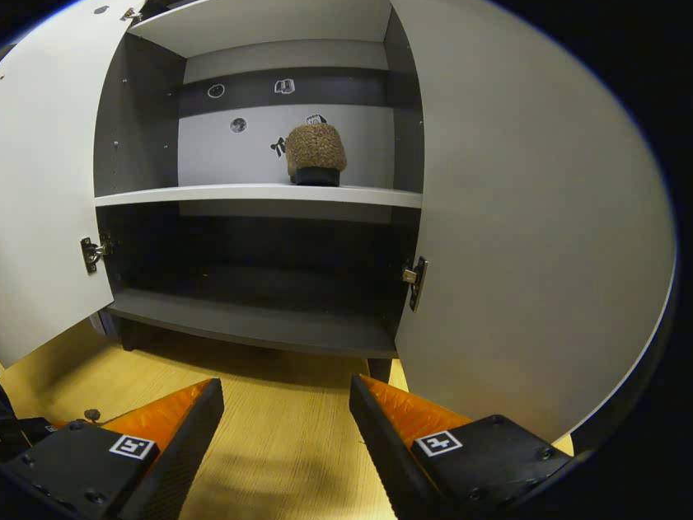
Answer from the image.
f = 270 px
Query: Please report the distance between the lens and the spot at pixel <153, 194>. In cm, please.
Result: 25.2 cm.
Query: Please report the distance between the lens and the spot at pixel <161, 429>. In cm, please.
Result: 6.3 cm.
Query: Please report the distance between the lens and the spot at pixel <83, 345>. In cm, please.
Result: 30.3 cm.
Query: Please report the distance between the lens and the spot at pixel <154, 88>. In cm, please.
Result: 32.9 cm.
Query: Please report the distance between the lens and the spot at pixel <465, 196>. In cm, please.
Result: 17.8 cm.
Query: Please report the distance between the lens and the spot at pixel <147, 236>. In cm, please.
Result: 40.6 cm.
